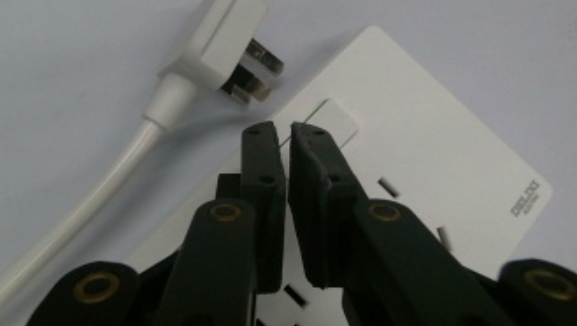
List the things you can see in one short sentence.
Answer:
A black gripper, a white plug with a cord, and a white socket panel with a switch are on a pale surface.
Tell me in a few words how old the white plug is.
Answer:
Can't tell from the photo.
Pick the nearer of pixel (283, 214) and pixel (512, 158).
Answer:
pixel (283, 214)
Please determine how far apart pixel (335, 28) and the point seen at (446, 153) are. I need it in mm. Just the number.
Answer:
70
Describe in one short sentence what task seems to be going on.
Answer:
The gripper seems to be working with a plug and a power socket, perhaps to plug it in or press the switch.
